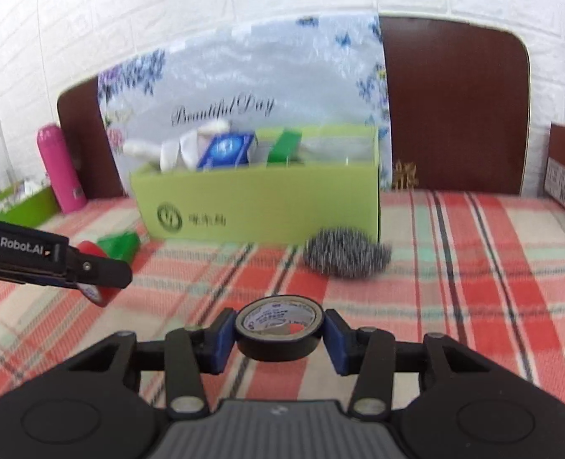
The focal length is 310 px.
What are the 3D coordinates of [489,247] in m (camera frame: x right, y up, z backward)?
(0.213, -0.017, -0.268)

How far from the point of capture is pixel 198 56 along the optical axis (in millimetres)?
398

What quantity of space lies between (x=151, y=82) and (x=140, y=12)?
0.471 feet

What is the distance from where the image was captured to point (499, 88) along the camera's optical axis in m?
0.309

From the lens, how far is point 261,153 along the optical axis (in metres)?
0.429

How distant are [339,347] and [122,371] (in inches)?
2.74

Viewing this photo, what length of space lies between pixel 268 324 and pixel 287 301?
0.046 feet

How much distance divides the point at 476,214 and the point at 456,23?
0.251 m

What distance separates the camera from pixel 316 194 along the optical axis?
0.913ft

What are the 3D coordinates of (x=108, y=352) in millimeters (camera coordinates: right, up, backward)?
(-51, -36, -75)

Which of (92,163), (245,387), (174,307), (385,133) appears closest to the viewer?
(245,387)

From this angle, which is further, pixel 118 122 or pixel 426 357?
pixel 118 122

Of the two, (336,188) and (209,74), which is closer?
(336,188)

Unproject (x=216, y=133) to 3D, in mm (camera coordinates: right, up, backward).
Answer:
(-88, 130, -400)

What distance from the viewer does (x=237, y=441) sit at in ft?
0.148

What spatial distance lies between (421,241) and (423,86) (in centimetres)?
20.8

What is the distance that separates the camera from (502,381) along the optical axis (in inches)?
2.11

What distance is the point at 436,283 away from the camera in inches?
9.67

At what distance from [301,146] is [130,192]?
35.7 cm

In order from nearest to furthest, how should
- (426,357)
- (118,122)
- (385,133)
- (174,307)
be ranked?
(426,357)
(174,307)
(385,133)
(118,122)

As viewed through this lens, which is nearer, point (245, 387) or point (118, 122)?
point (245, 387)

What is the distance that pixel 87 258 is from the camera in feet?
0.452

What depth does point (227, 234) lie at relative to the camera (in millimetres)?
335
